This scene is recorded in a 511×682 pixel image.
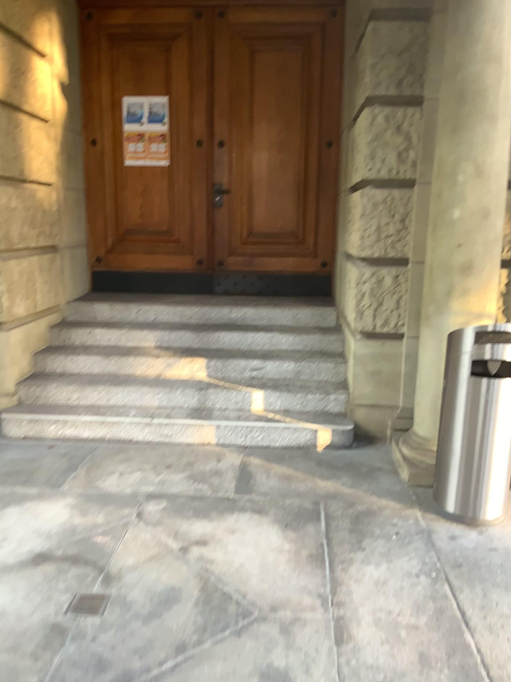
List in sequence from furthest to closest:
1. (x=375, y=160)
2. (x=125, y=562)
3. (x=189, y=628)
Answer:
(x=375, y=160) > (x=125, y=562) > (x=189, y=628)

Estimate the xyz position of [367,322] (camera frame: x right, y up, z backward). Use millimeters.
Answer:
(794, 134, -4167)

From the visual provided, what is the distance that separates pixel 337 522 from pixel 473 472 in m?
0.74

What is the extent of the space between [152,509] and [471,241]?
7.42 feet

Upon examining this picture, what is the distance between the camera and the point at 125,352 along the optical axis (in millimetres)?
4690

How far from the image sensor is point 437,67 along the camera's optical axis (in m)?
3.31

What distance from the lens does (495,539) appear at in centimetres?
290

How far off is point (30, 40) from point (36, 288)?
1849 mm

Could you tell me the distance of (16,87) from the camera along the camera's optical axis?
4.20 meters

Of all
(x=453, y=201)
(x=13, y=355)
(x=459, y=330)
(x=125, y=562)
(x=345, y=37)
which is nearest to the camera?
(x=125, y=562)

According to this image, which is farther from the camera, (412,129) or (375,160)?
(375,160)

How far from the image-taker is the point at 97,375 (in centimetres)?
448

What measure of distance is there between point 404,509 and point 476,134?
206cm

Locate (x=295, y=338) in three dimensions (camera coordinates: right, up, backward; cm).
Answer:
(32, 2, -474)

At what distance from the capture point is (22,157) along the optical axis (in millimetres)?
4293

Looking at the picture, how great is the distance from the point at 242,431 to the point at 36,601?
1.91 metres

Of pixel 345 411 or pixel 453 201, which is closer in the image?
pixel 453 201

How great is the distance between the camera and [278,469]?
11.8 ft

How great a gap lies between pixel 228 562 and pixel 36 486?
1.31 m

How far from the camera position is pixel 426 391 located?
3.55 meters

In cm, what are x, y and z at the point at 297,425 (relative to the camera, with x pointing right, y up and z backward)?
(30, -59, -411)

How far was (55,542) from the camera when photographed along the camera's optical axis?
2786mm

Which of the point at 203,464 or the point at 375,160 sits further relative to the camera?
the point at 375,160
